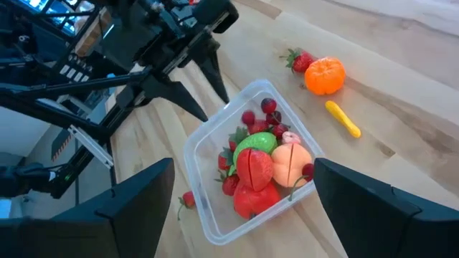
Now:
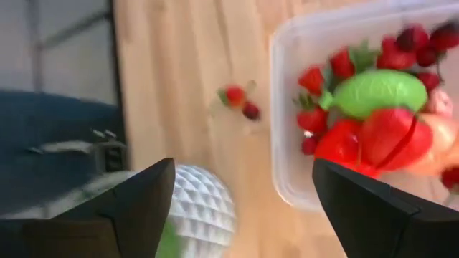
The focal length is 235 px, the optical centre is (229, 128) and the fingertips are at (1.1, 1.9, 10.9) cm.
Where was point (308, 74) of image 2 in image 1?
[218, 161]
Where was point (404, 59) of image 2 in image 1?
[258, 124]
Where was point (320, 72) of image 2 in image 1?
[221, 156]
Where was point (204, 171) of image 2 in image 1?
out of view
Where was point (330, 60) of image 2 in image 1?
[227, 147]
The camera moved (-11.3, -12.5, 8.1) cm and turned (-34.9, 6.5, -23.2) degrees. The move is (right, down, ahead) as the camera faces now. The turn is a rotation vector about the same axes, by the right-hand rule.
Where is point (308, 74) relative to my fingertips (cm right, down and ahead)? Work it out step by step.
In image 1: (218, 161)
Lens distortion: small
Without the rotation = (218, 161) rotated by (34.9, -6.5, 23.2) degrees = (206, -2)
Shift in x = 206 − 308 = -102 px
Pixels from centre = 206 − 229 = -23 px
Depth = (focal length × move right − pixels from centre × move ahead) ÷ shift = (235 × (-11.3) − (-23) × 8.1) ÷ (-102) = (-2655.5 − (-186.3)) ÷ (-102) = -2469.2 ÷ (-102) = 24.2 cm
Right of the camera = (x − centre x) × depth ÷ focal length = (308 − 229) × 24.2 ÷ 235 = 8.1 cm
Down from the camera = (y − centre y) × depth ÷ focal length = (74 − 128) × 24.2 ÷ 235 = -5.6 cm
From the fingertips = (right, down, depth) − fingertips = (8.1, -5.6, 24.2) − (1.1, 1.9, 10.9) = (7.0, -7.5, 13.3) cm
Would closing now pinch that exact spot? no
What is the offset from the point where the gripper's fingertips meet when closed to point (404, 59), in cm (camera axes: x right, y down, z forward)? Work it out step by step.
In image 1: (258, 124)
Lens distortion: small
Without the rotation = (258, 124) rotated by (34.9, -6.5, 23.2) degrees = (267, -26)
Shift in x = 267 − 404 = -137 px
Pixels from centre = 267 − 229 = 38 px
Depth = (focal length × move right − pixels from centre × move ahead) ÷ shift = (235 × (-11.3) − 38 × 8.1) ÷ (-137) = (-2655.5 − 307.8) ÷ (-137) = -2963.3 ÷ (-137) = 21.6 cm
Right of the camera ≈ 16.4 cm
Down from the camera ≈ -6.5 cm
From the fingertips = (right, down, depth) − fingertips = (16.4, -6.5, 21.6) − (1.1, 1.9, 10.9) = (15.3, -8.4, 10.7) cm
Would closing now pinch that exact spot? no
